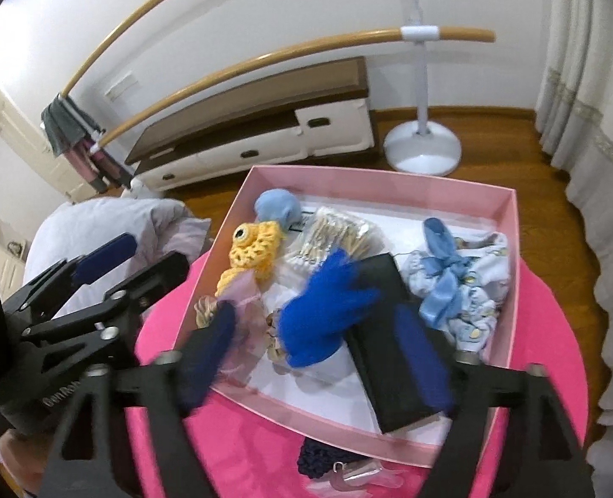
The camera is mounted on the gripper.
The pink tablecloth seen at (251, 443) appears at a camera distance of 19.2 centimetres.
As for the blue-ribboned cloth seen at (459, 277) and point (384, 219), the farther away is point (384, 219).
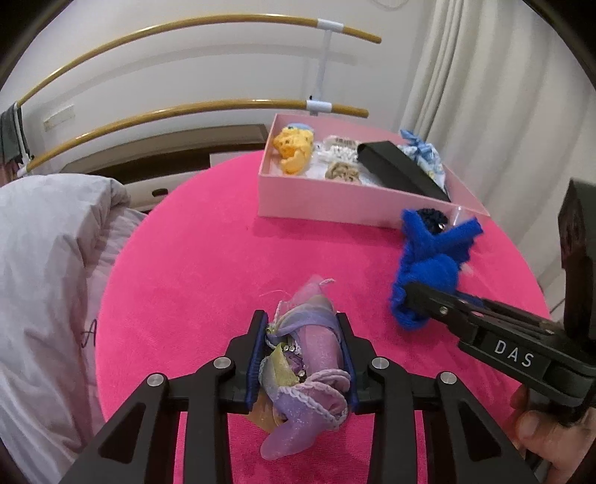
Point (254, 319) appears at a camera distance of 10.8 centimetres.
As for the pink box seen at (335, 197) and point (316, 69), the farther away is point (316, 69).
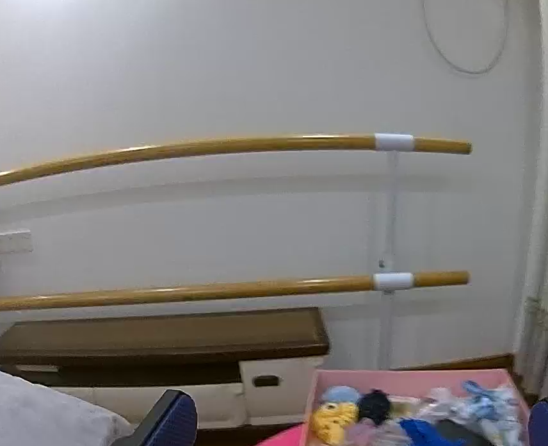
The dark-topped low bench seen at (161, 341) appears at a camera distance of 114.4 centimetres.
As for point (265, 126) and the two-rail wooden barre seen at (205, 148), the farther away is point (265, 126).
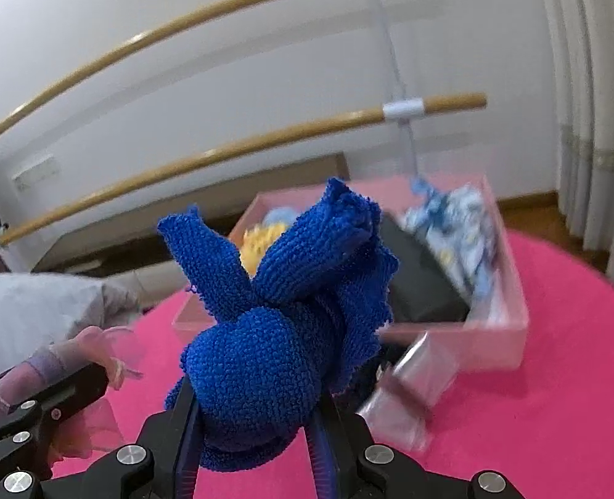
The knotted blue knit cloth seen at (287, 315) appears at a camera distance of 10.0 centimetres.
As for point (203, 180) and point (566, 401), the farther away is point (203, 180).
